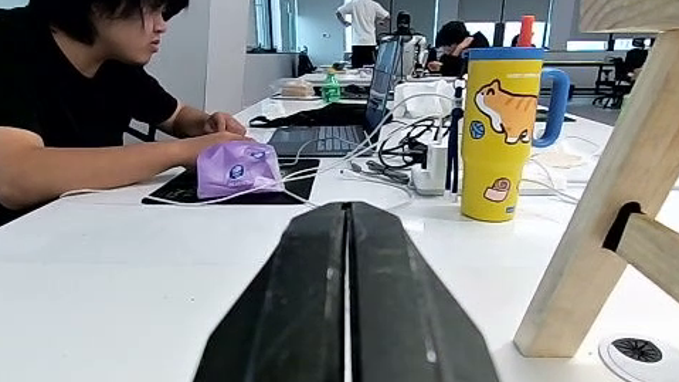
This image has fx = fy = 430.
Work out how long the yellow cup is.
8.1 inches

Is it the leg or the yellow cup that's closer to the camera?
The leg

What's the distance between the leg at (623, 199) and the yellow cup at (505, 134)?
11.6 inches

